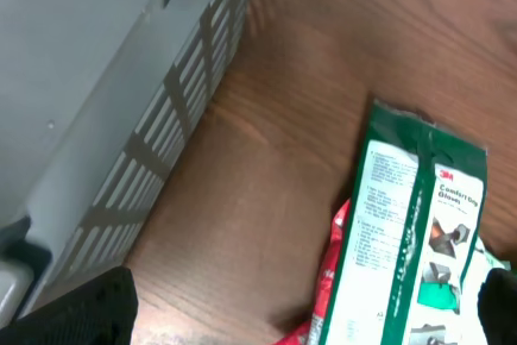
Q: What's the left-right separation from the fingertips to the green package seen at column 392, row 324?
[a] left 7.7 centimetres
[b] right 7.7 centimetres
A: [b]
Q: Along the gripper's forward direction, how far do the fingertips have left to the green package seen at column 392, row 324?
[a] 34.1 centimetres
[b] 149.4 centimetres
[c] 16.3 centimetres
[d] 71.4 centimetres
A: [c]
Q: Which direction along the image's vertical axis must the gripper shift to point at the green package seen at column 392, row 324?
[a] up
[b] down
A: [b]
